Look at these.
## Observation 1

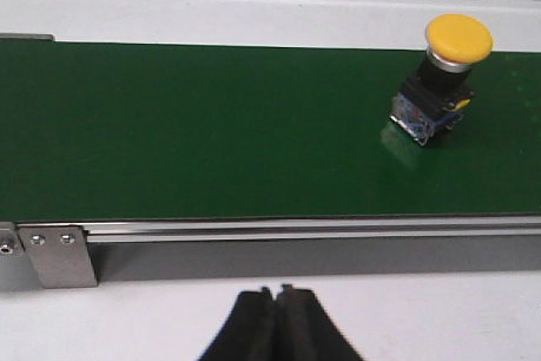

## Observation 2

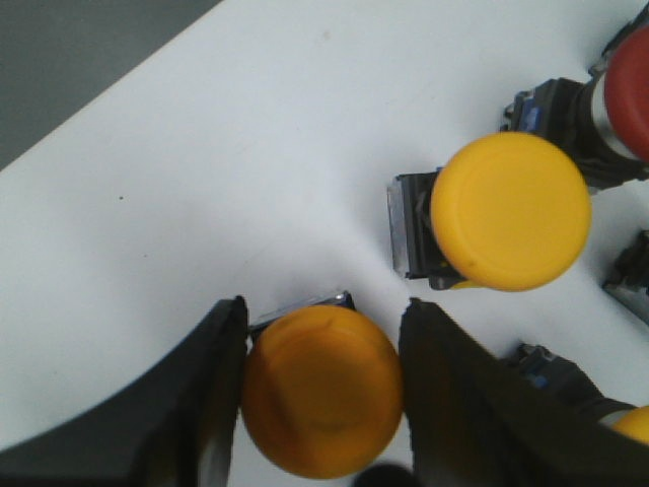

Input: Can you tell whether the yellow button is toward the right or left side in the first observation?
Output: right
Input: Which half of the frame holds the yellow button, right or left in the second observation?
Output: right
